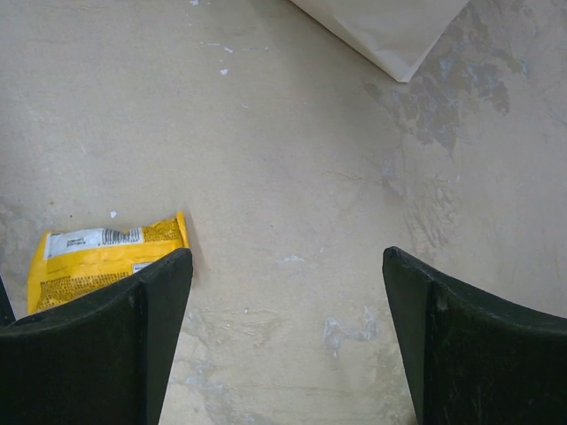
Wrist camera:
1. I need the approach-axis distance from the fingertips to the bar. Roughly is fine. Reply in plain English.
That'd be 6 cm.
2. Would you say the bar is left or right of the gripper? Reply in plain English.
It's left for the bar.
